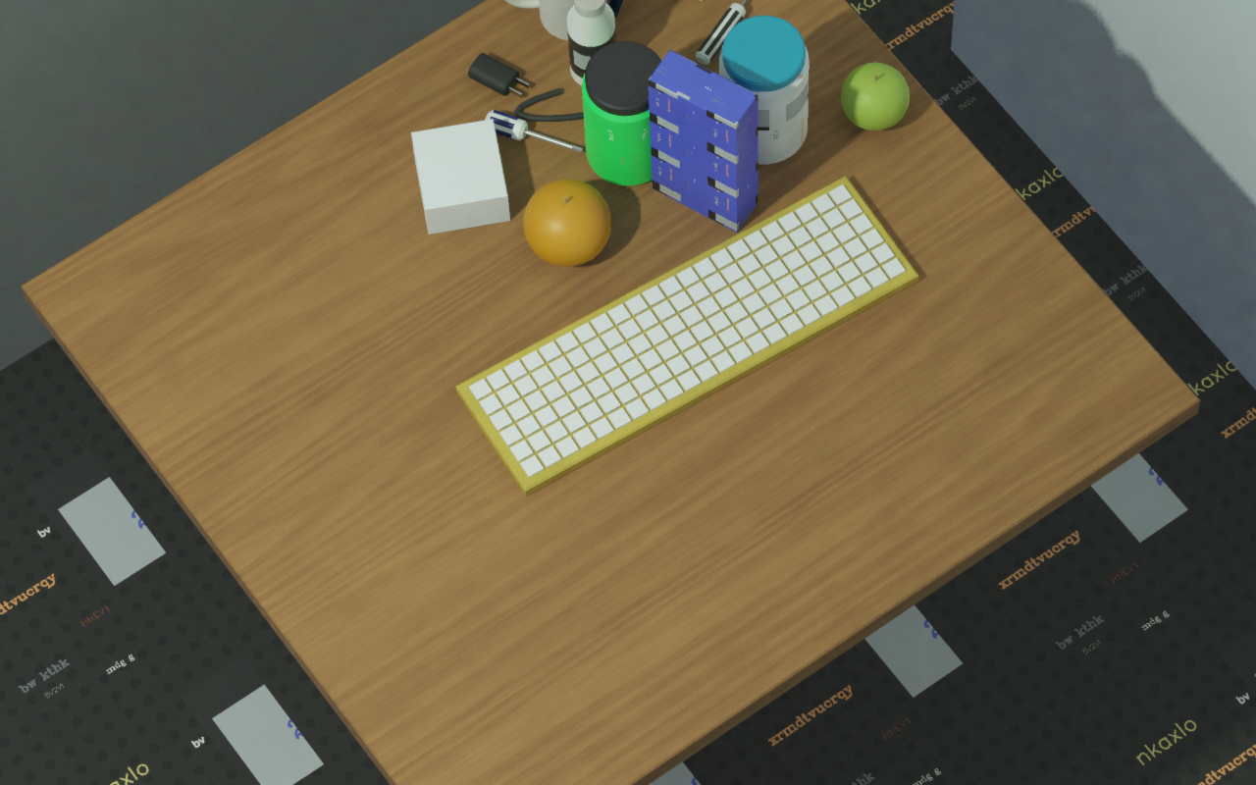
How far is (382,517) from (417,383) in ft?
0.472

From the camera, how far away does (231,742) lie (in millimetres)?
4801

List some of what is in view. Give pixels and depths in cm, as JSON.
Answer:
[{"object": "screwdriver", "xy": [720, 33], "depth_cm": 435.6}, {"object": "bottle", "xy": [588, 32], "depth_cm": 426.7}]

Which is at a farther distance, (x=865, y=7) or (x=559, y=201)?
(x=865, y=7)

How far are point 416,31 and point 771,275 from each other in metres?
0.923

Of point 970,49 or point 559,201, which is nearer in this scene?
point 559,201

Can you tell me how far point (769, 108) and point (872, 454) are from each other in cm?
34.4

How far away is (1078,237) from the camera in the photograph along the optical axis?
16.610 feet

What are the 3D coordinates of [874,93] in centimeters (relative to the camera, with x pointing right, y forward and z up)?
(23.7, 427.2, 28.6)

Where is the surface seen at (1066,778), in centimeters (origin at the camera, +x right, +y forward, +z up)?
(46.8, 475.7, -41.2)

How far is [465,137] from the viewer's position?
427.2 cm

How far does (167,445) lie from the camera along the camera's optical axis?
4.182 m

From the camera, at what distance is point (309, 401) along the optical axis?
165.33 inches

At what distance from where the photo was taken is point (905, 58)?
517.9 centimetres

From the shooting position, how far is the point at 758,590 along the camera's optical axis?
4097 mm

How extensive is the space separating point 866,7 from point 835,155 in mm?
934

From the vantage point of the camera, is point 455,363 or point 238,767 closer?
point 455,363

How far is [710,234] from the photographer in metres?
4.273
